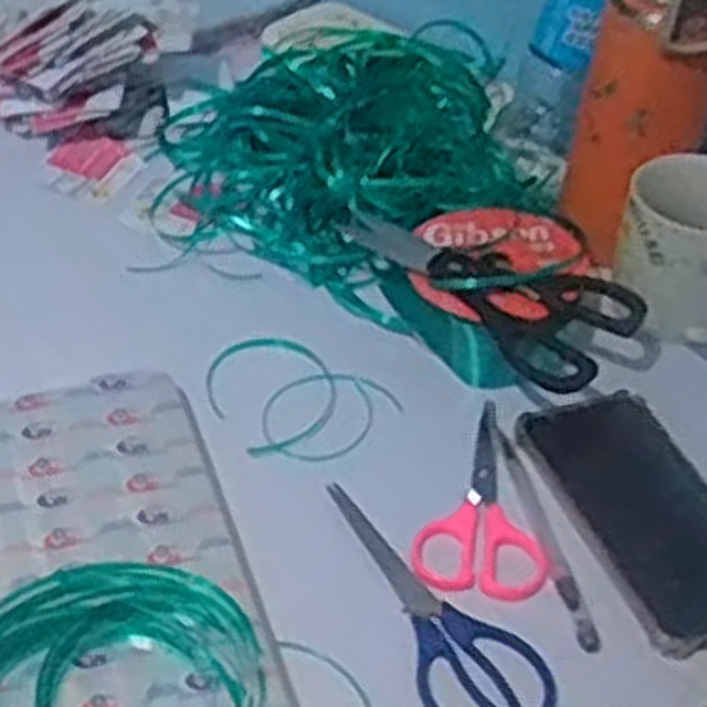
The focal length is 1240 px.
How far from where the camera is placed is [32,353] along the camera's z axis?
759mm

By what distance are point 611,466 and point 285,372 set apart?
0.650 feet

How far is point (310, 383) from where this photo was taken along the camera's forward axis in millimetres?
757

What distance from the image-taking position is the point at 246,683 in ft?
1.868

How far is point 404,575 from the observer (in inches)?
25.62

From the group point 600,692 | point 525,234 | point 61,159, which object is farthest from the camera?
point 61,159

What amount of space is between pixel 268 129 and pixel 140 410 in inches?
11.97

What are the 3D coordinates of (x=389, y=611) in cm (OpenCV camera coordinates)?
(1.8, 13.2, 63.2)

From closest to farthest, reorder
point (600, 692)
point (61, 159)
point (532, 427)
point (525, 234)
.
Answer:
1. point (600, 692)
2. point (532, 427)
3. point (525, 234)
4. point (61, 159)

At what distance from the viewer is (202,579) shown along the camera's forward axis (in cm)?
60.3

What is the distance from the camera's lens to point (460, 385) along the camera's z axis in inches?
30.25

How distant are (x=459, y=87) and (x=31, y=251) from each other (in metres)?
0.337

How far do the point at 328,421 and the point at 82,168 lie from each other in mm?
323

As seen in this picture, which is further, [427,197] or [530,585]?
[427,197]

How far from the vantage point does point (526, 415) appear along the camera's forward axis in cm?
73.1

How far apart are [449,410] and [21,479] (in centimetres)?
25.7

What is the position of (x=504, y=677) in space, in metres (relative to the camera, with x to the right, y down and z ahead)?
(0.073, 0.158, 0.607)

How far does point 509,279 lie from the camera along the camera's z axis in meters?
0.765

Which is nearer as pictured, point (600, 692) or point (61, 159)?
point (600, 692)

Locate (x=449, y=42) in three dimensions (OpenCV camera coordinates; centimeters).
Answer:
(7.2, -24.0, 99.6)

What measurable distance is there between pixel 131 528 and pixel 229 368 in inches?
5.85

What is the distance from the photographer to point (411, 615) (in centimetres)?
63.0

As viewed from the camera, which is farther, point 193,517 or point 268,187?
point 268,187
